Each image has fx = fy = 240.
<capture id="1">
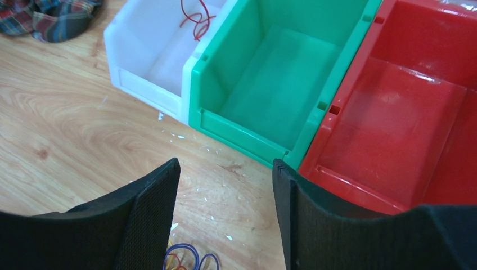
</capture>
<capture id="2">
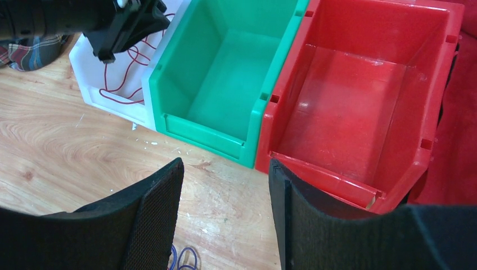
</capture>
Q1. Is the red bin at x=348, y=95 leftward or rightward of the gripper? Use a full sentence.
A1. To reach the red bin at x=348, y=95, the hand has to go right.

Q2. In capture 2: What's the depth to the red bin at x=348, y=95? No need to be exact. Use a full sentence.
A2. Looking through the camera, the red bin at x=348, y=95 is about 266mm away.

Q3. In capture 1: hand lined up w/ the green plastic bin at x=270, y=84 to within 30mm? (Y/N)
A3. N

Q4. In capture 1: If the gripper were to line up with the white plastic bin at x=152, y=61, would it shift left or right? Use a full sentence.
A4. To grasp the white plastic bin at x=152, y=61, the jaws have to slide left.

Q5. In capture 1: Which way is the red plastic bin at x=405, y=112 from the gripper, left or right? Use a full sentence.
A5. For alignment with the red plastic bin at x=405, y=112, the direction of travel is right.

